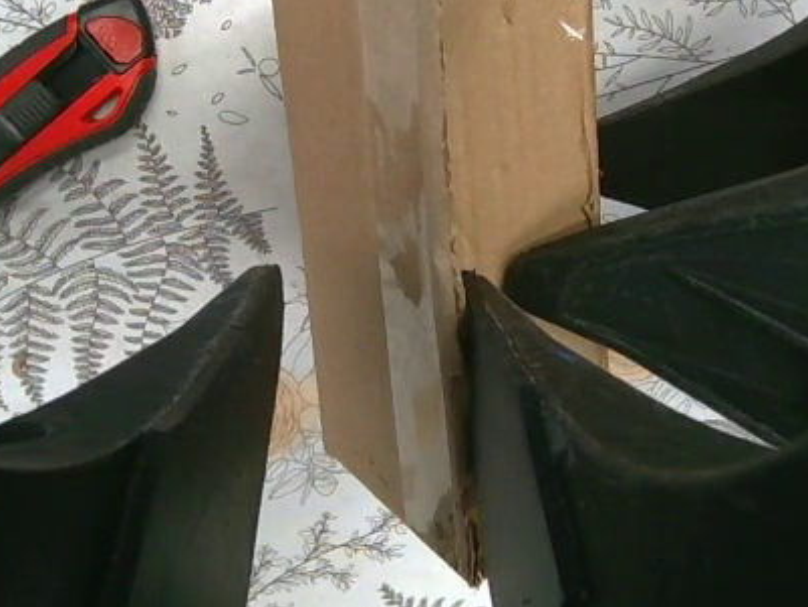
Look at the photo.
If I flick the red-and-black utility knife near (71, 87) sideways toward whichever left-or-right border of the image is farthest, does it go left or right?
1: left
2: right
2: right
If an object at the centre and the red-and-black utility knife near (71, 87) were listed from left to right, would the red-and-black utility knife near (71, 87) be listed after or before the centre object?
1: before
2: after
1: before
